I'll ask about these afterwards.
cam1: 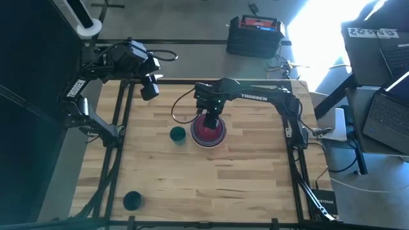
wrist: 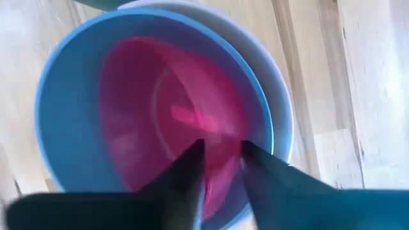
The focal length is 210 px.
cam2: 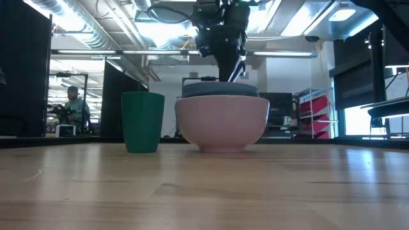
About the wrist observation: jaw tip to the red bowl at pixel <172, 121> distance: 3.5 inches.
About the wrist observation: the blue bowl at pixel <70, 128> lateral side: Left.
